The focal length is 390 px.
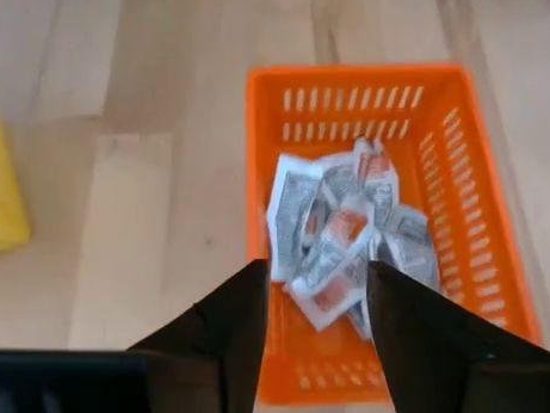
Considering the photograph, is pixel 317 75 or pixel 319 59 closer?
pixel 317 75

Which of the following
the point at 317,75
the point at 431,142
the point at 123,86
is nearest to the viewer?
the point at 317,75

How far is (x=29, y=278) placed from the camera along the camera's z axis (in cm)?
20.9

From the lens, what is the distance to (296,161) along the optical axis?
0.188 meters

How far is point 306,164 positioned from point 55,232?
14.8cm

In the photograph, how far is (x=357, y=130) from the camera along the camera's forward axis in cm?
22.6

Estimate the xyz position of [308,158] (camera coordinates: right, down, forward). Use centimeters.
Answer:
(2.0, -2.9, 23.2)

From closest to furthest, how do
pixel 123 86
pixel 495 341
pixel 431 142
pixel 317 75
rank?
pixel 495 341, pixel 317 75, pixel 431 142, pixel 123 86

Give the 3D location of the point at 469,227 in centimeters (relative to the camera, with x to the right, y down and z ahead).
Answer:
(9.6, 1.0, 19.1)

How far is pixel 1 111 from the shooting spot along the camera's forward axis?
24.7 cm

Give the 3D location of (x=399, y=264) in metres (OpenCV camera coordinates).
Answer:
(0.064, 0.030, 0.199)

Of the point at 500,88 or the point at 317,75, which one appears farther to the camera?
the point at 500,88

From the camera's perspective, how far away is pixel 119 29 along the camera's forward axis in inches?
10.75

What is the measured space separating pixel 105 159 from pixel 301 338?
0.157 meters

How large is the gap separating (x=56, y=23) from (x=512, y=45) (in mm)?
325

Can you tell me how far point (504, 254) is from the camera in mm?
167

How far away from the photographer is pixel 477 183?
185 millimetres

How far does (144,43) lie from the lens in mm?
269

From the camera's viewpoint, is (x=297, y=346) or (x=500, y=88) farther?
(x=500, y=88)

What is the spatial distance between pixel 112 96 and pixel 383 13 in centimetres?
20.0

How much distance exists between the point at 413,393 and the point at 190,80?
9.27 inches

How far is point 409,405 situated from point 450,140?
6.33 inches

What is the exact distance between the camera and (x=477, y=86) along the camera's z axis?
0.858 ft
